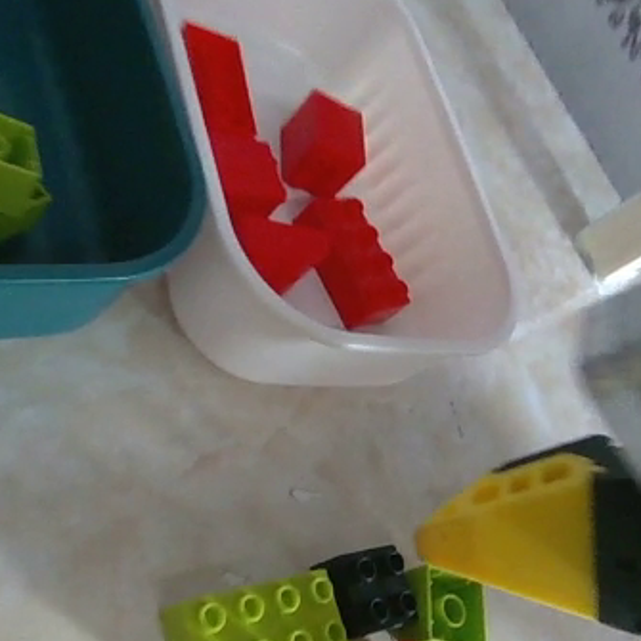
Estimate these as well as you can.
### Give your best guess for how wide the red lego at pixel (322, 134) is. (Unit: centimetres) Number only.
4.6

### Estimate depth: the red lego at pixel (322, 134). (Unit: centimetres) Number only.
37.5

